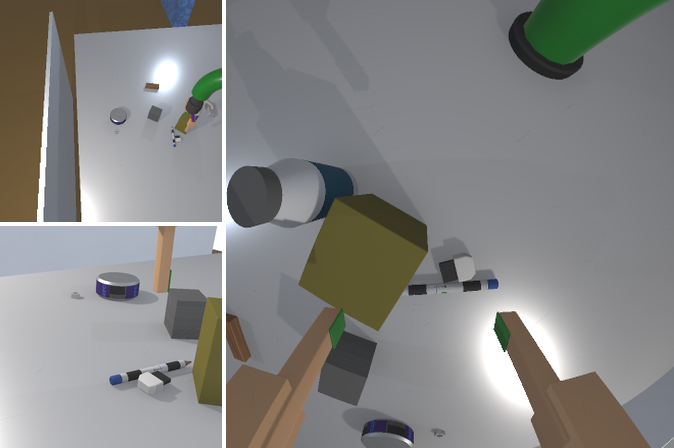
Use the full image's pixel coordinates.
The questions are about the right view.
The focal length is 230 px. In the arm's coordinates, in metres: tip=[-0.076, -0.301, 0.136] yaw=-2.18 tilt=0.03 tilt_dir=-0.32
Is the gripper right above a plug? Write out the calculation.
Plug: at (458, 268)
Spot straight below the gripper: (422, 258)
Offset right in the image ~ 0.035 m
Offset up in the image ~ -0.006 m
Image right, in the arm's axes = (cos(yaw), sin(yaw)) = (cos(-2.18), sin(-2.18)) = (-0.572, -0.820)
Image up, in the arm's axes = (-sin(yaw), cos(yaw)) = (0.820, -0.572)
Move = offset right * image right + offset up * image up = 0.035 * (-0.572, -0.820) + (-0.006) * (0.820, -0.572) = (-0.025, -0.025) m
Target = tip + move = (-0.076, -0.301) + (-0.025, -0.025) = (-0.101, -0.326) m
Distance to move = sqrt((-0.025)**2 + (-0.025)**2) = 0.035 m
Lined up (within 0.02 m)? 0.035 >= 0.02, so no
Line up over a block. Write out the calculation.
Block: at (365, 257)
Spot straight below the gripper: (422, 258)
Offset right in the image ~ -0.031 m
Offset up in the image ~ 0.028 m
Image right, in the arm's axes = (cos(yaw), sin(yaw)) = (cos(-2.18), sin(-2.18)) = (-0.572, -0.820)
Image up, in the arm's axes = (-sin(yaw), cos(yaw)) = (0.820, -0.572)
Move = offset right * image right + offset up * image up = -0.031 * (-0.572, -0.820) + 0.028 * (0.820, -0.572) = (0.041, 0.009) m
Target = tip + move = (-0.076, -0.301) + (0.041, 0.009) = (-0.035, -0.292) m
Distance to move = sqrt(0.041**2 + 0.009**2) = 0.042 m
Already lined up (within 0.02 m)? 0.042 >= 0.02, so no
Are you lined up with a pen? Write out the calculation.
Pen: at (450, 287)
Spot straight below the gripper: (422, 258)
Offset right in the image ~ 0.030 m
Offset up in the image ~ -0.027 m
Image right, in the arm's axes = (cos(yaw), sin(yaw)) = (cos(-2.18), sin(-2.18)) = (-0.572, -0.820)
Image up, in the arm's axes = (-sin(yaw), cos(yaw)) = (0.820, -0.572)
Move = offset right * image right + offset up * image up = 0.030 * (-0.572, -0.820) + (-0.027) * (0.820, -0.572) = (-0.039, -0.009) m
Target = tip + move = (-0.076, -0.301) + (-0.039, -0.009) = (-0.115, -0.310) m
Distance to move = sqrt((-0.039)**2 + (-0.009)**2) = 0.040 m
Lined up (within 0.02 m)? 0.040 >= 0.02, so no
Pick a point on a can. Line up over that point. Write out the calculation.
Can: at (388, 437)
Spot straight below the gripper: (422, 258)
Offset right in the image ~ -0.044 m
Offset up in the image ~ -0.276 m
Image right, in the arm's axes = (cos(yaw), sin(yaw)) = (cos(-2.18), sin(-2.18)) = (-0.572, -0.820)
Image up, in the arm's axes = (-sin(yaw), cos(yaw)) = (0.820, -0.572)
Move = offset right * image right + offset up * image up = -0.044 * (-0.572, -0.820) + (-0.276) * (0.820, -0.572) = (-0.201, 0.194) m
Target = tip + move = (-0.076, -0.301) + (-0.201, 0.194) = (-0.277, -0.107) m
Distance to move = sqrt((-0.201)**2 + 0.194**2) = 0.279 m
Already lined up (within 0.02 m)? 0.279 >= 0.02, so no
